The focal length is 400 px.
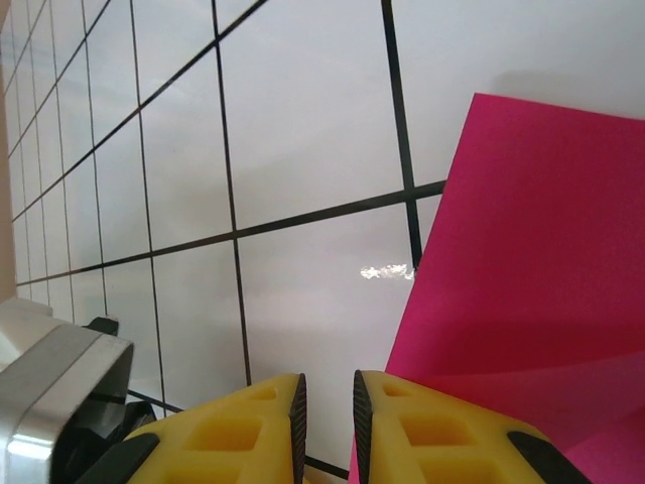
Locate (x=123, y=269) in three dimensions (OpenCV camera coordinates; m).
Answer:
(-0.151, 0.018, 0.301)

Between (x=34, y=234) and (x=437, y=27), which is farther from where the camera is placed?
(x=34, y=234)

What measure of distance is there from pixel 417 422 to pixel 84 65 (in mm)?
407

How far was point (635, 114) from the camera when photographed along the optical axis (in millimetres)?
87

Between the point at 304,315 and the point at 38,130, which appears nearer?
the point at 304,315

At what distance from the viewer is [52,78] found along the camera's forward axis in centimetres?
42.1

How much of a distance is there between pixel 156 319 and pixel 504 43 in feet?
0.807

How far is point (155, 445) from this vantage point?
6.1cm

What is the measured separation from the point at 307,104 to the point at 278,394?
0.385 feet

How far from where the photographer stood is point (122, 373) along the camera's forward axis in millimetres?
136

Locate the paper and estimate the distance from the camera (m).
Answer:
(524, 262), 0.108 m

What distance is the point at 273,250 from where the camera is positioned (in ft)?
0.577

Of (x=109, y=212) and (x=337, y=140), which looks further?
(x=109, y=212)

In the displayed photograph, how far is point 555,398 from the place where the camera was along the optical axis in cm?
10.4

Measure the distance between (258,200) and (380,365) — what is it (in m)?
0.091

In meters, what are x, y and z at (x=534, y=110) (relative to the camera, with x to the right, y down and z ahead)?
(0.054, -0.035, 0.100)

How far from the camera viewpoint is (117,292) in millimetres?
313

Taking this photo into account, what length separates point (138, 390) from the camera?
28.9 centimetres
